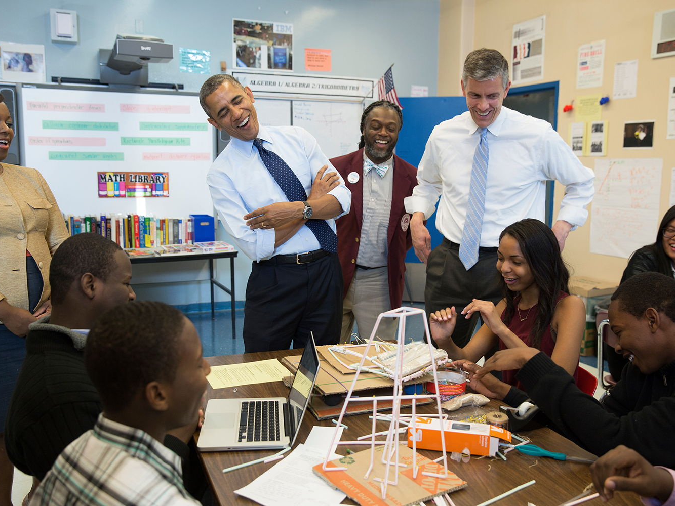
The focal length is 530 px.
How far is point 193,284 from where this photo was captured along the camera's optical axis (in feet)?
17.2

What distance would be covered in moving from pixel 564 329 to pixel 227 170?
145 centimetres

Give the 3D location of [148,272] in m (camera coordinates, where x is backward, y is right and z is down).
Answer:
(-4.99, -1.80, 0.18)

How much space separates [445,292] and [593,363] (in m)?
2.15

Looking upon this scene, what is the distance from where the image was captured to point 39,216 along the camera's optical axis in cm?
212

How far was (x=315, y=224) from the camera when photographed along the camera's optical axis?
228cm

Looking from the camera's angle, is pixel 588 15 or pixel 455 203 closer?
pixel 455 203

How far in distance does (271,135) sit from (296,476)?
1551 millimetres

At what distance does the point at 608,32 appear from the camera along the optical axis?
4215mm

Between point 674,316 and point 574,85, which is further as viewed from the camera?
point 574,85

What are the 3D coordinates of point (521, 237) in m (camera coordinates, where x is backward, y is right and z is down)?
(-1.80, 0.63, -0.05)

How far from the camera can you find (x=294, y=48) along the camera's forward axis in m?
5.33

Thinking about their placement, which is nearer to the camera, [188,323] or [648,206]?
[188,323]

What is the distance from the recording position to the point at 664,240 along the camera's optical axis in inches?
105

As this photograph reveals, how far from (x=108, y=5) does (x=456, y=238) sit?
404cm

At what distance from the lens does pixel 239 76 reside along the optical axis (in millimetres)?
5118

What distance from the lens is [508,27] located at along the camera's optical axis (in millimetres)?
5188

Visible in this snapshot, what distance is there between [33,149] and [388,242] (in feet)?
11.0

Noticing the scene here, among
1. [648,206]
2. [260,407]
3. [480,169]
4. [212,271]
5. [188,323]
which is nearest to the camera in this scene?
[188,323]

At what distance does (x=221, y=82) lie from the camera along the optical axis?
2.12 metres

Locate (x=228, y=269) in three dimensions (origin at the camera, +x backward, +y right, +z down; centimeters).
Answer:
(-531, -110, 17)

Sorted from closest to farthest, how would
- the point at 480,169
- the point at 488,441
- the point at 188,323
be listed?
the point at 188,323 < the point at 488,441 < the point at 480,169

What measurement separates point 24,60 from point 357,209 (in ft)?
11.5
